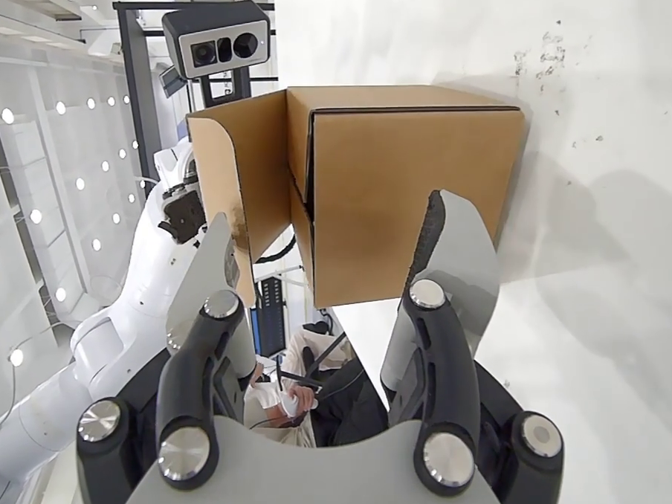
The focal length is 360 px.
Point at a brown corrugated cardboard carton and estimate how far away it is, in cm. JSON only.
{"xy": [348, 165], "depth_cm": 12.0}
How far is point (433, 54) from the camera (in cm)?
19.1
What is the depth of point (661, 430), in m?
0.09
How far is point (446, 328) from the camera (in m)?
0.08
